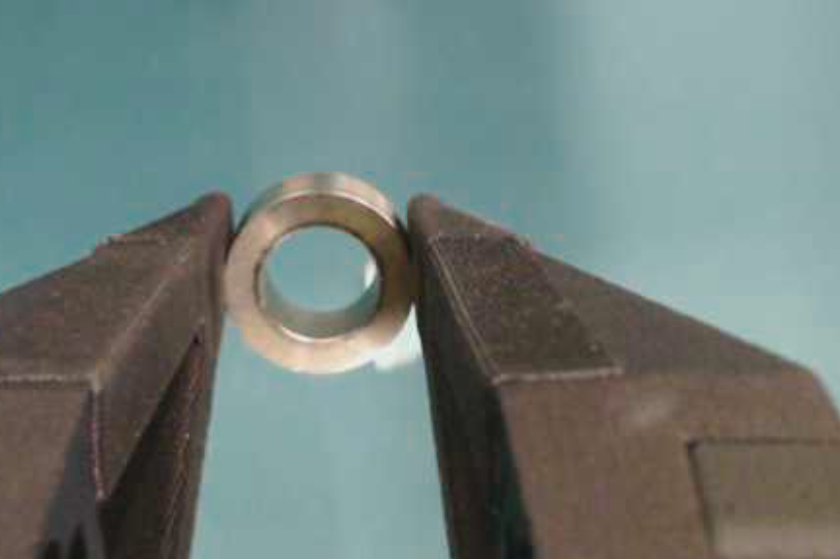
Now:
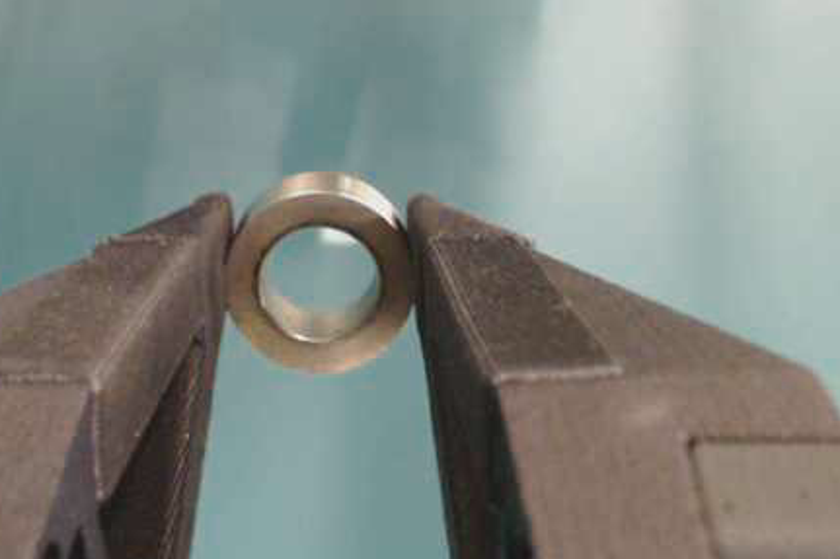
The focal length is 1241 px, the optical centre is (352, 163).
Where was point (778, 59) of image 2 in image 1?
out of view
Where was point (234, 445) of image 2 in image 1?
[305, 94]
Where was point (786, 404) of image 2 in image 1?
on the gripper
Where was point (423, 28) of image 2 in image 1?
out of view
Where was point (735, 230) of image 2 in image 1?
out of view
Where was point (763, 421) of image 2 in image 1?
on the gripper
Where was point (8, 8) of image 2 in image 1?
out of view
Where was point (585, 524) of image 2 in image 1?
on the gripper
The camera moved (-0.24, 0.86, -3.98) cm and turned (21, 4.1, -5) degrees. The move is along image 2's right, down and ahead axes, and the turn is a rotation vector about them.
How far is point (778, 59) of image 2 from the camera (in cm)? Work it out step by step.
Same point in image 1: out of view, so can't triangulate
Estimated depth ≈ 28.2 cm
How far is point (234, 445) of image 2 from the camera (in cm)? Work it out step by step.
Same point in image 1: (305, 94)
Lens distortion: small
Without the rotation = (305, 94) rotated by (-21, -4.1, 5) degrees = (196, 554)
Shift in y = 554 - 445 = 109 px
Pixels from centre = 554 - 163 = 391 px
Depth = (focal length * move down - pixels from centre * move ahead) / shift = (1241 * 0.86 - 391 * (-3.98)) / 109 = (1067.26 - (-1556.18)) / 109 = 2623.44 / 109 = 24.1 cm
